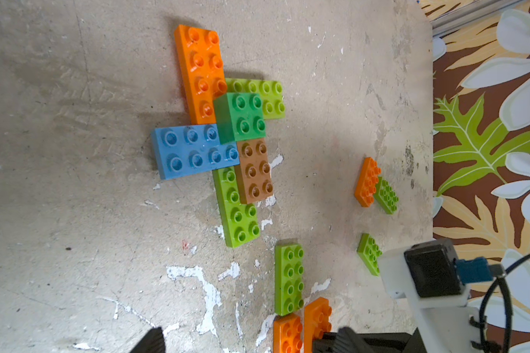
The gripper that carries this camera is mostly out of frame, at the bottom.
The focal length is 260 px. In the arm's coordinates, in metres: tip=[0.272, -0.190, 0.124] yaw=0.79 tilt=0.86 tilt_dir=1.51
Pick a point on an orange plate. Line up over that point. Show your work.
Orange plate: at (319, 310)
Spot straight below the gripper: (146, 281)
Error right in the picture ≈ 0.158 m
Error up in the picture ≈ -0.047 m
Picture right, in the arm's axes = (cos(yaw), sin(yaw)) = (cos(0.79), sin(0.79)) = (0.704, 0.710)
Picture up, in the arm's axes = (-sin(yaw), cos(yaw)) = (-0.710, 0.704)
Move = error right * picture right + error up * picture up = 0.158 * (0.704, 0.710) + (-0.047) * (-0.710, 0.704) = (0.145, 0.079) m
Goal = tip + move = (0.272, -0.190) + (0.145, 0.079) = (0.417, -0.111) m
Length of the move = sqrt(0.145^2 + 0.079^2) = 0.165 m
Lined up before moving (within 0.02 m)? 0.165 >= 0.02, so no
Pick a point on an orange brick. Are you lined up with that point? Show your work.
Orange brick: at (199, 42)
Spot straight below the gripper: (146, 281)
Error right in the picture ≈ 0.025 m
Error up in the picture ≈ 0.159 m
Picture right, in the arm's axes = (cos(yaw), sin(yaw)) = (cos(0.79), sin(0.79)) = (0.704, 0.710)
Picture up, in the arm's axes = (-sin(yaw), cos(yaw)) = (-0.710, 0.704)
Move = error right * picture right + error up * picture up = 0.025 * (0.704, 0.710) + 0.159 * (-0.710, 0.704) = (-0.095, 0.130) m
Goal = tip + move = (0.272, -0.190) + (-0.095, 0.130) = (0.177, -0.060) m
Length of the move = sqrt((-0.095)^2 + 0.130^2) = 0.161 m
Lined up (within 0.02 m)? 0.161 >= 0.02, so no
